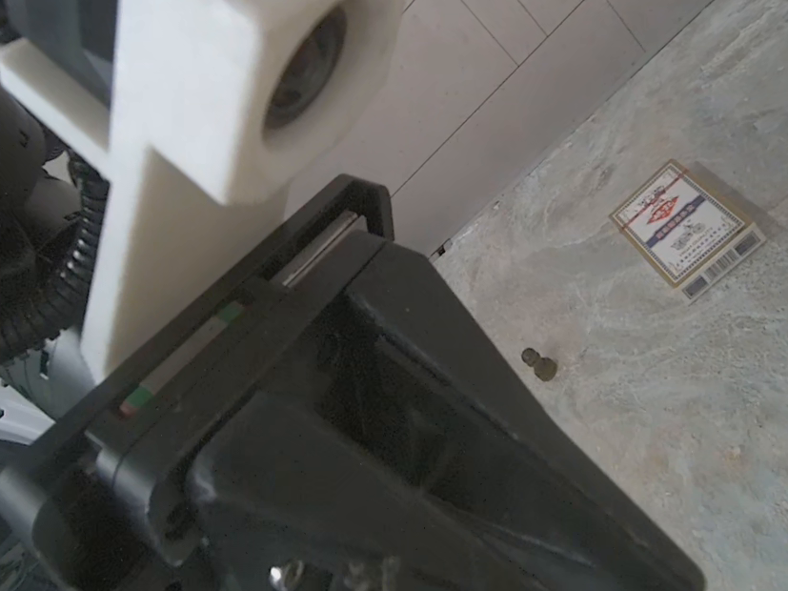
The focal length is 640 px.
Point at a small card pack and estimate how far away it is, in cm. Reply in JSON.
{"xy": [687, 232], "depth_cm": 42.9}
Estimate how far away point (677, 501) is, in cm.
36.1
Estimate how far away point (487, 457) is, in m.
0.126
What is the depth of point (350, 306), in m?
0.141
